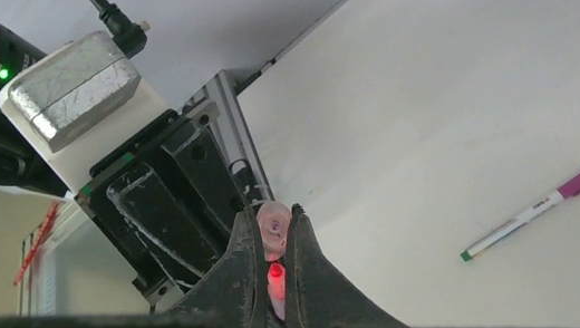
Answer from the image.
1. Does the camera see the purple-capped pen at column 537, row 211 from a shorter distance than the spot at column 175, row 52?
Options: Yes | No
Yes
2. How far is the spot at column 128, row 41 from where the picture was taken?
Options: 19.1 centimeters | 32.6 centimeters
19.1 centimeters
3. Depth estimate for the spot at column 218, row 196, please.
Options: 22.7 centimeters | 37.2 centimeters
22.7 centimeters
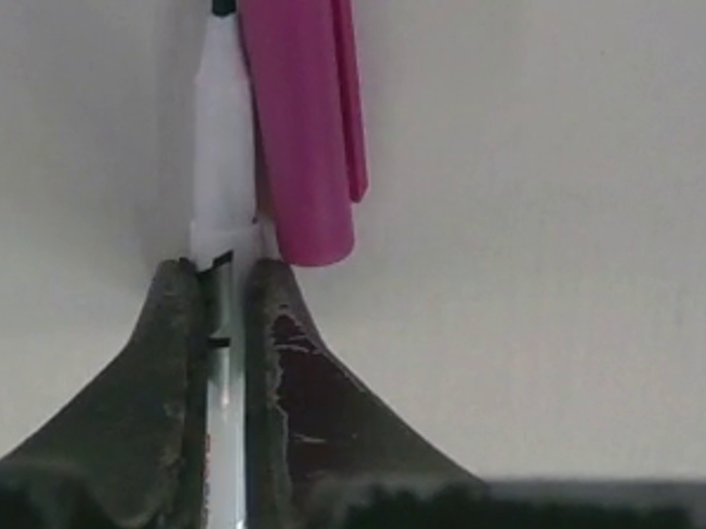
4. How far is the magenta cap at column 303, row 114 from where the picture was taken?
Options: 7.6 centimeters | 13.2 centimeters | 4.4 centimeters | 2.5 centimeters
13.2 centimeters
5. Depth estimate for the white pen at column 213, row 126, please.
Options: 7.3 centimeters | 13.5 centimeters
13.5 centimeters
